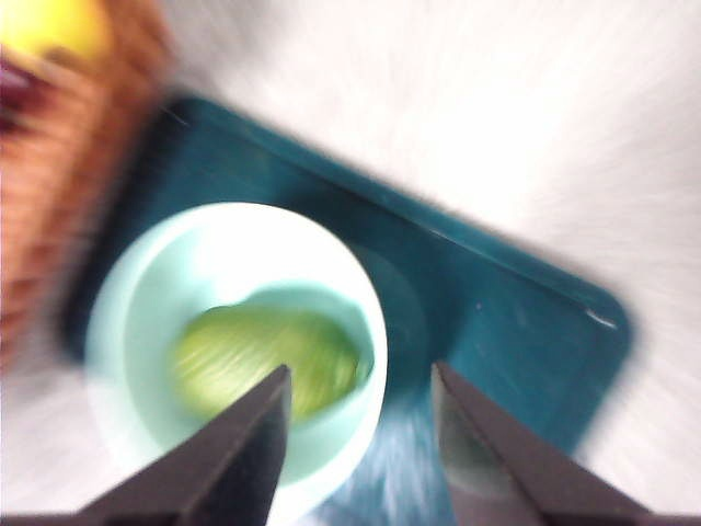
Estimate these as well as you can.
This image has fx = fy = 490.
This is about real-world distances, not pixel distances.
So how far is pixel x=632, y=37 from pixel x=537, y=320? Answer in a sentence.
As the crow flies, pixel x=632, y=37 to pixel x=537, y=320 is 0.127 m.

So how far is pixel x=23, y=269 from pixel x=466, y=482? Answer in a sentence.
As the crow flies, pixel x=23, y=269 to pixel x=466, y=482 is 0.248 m.

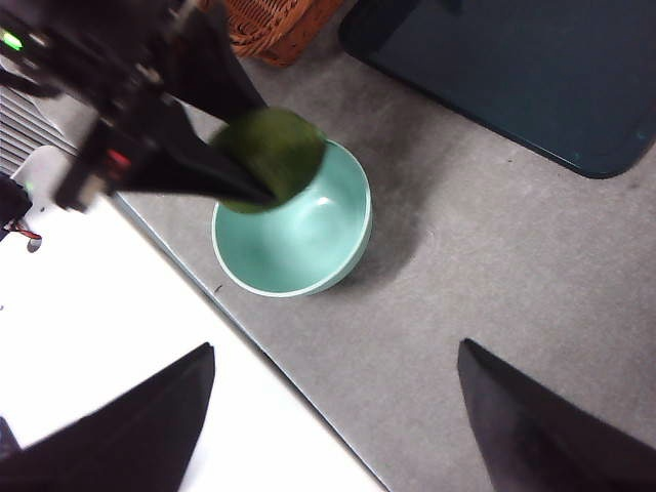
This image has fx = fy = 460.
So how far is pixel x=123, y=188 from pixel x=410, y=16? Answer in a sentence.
As the crow flies, pixel x=123, y=188 to pixel x=410, y=16 is 0.305 m.

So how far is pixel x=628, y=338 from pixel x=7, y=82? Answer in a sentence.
As the crow flies, pixel x=628, y=338 to pixel x=7, y=82 is 0.378 m.

